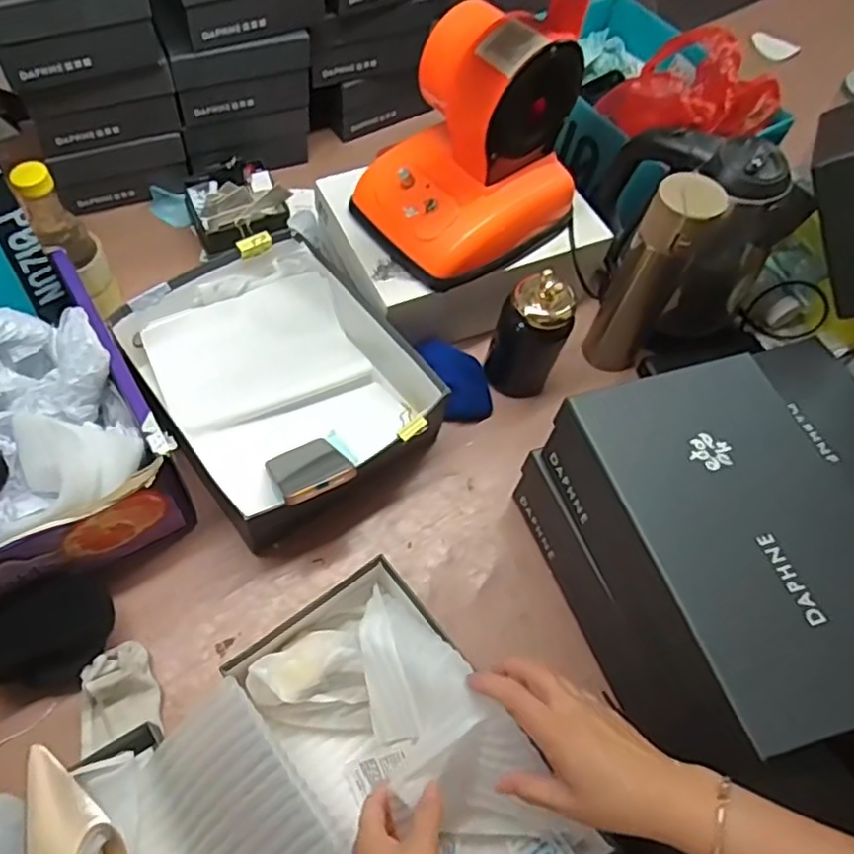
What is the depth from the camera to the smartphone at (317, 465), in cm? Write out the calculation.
Opposite edges: (275, 485), (349, 452)
True size across the line of sight: about 8.3 cm
Size in the image = sqrt((349 - 275)^2 + (485 - 452)^2) = 81 px
Focal length: about 650 px
Distance = focal length * true size / size in the image = 650 * 8.3 / 81 = 66.6 cm
